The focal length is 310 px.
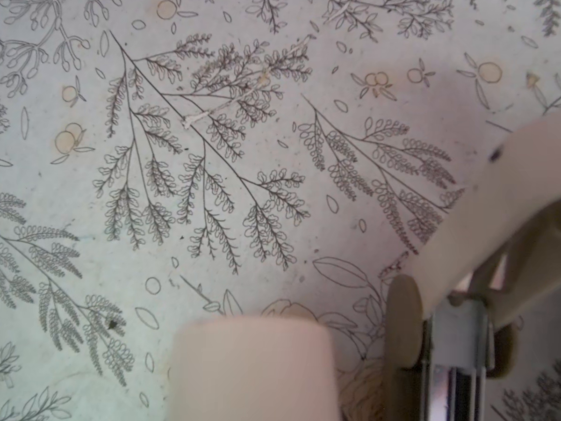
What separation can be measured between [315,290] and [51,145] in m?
0.124

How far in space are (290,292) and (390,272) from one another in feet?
0.121

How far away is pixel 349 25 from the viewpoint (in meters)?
0.130

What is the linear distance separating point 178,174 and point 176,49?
0.052 meters

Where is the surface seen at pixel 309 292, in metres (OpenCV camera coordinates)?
(0.010, 0.028, 0.118)

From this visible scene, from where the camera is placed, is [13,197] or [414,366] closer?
[414,366]

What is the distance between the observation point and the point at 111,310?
118mm

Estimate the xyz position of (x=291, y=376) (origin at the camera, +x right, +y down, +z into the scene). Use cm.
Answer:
(0.2, 3.1, 6.5)

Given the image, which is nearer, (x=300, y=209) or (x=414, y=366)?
(x=414, y=366)

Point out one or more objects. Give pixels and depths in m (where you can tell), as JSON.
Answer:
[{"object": "stapler", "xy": [455, 352], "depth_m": 0.095}, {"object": "blurred cream block", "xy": [251, 405]}]

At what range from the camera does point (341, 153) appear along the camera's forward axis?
124 millimetres

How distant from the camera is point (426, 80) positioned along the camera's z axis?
4.99 inches

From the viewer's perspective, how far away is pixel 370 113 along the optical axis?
0.125m

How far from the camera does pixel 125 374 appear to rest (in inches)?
4.54

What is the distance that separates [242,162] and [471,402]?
0.102 metres

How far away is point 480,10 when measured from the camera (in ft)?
0.426

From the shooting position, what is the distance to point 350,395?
113 mm
